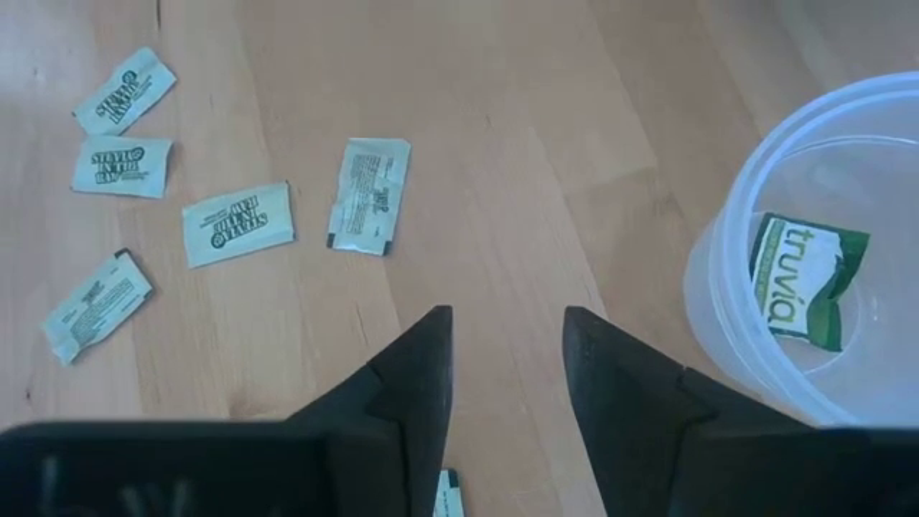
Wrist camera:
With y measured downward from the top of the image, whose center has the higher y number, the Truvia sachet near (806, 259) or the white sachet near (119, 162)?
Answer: The Truvia sachet
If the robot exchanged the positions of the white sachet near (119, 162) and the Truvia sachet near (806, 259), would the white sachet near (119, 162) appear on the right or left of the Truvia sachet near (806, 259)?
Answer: Right
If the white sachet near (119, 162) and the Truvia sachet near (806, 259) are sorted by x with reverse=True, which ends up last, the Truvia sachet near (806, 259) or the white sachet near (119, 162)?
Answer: The white sachet
